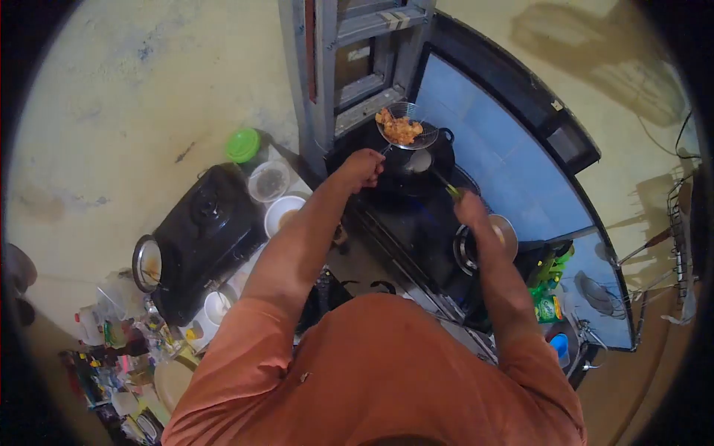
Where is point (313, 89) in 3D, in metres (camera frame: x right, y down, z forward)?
(-0.119, -0.356, 0.540)

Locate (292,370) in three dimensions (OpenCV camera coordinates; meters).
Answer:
(-0.072, 0.164, 0.209)

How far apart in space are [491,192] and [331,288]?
1057 millimetres

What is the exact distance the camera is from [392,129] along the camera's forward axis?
0.56 metres

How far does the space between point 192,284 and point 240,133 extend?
1.862ft

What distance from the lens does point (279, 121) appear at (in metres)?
0.86

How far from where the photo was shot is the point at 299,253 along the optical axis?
12.24 inches

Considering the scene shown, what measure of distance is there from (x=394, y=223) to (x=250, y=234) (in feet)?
1.65

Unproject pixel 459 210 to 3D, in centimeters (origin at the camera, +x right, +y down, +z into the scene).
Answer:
(23.7, -2.7, 49.9)

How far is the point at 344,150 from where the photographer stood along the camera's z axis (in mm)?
770

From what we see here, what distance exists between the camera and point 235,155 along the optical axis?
28.70 inches

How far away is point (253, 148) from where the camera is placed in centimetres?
72.5

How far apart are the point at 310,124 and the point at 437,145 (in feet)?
1.46

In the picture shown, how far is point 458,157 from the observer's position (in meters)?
0.82

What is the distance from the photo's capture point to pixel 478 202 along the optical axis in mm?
475

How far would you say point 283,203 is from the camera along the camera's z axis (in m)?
0.71
